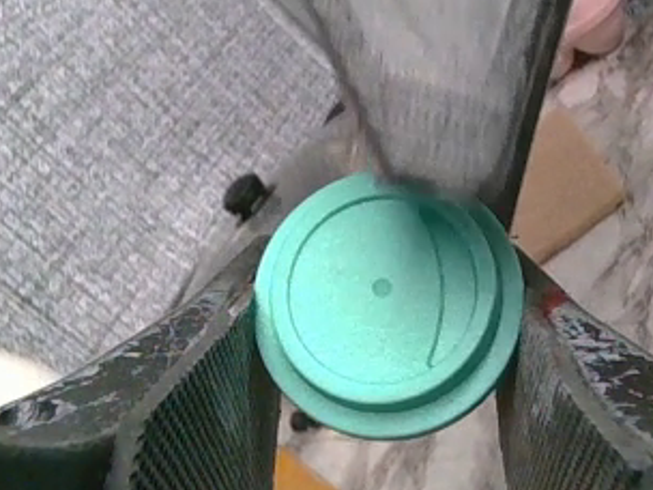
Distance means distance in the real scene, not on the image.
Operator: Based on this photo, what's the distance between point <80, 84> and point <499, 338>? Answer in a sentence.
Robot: The real-world distance between point <80, 84> and point <499, 338> is approximately 70.9 cm.
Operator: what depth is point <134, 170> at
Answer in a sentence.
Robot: The estimated depth of point <134, 170> from the camera is 77.6 cm.
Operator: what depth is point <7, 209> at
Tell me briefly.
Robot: Looking through the camera, point <7, 209> is about 70.3 cm away.
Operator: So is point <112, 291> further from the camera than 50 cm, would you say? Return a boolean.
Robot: true
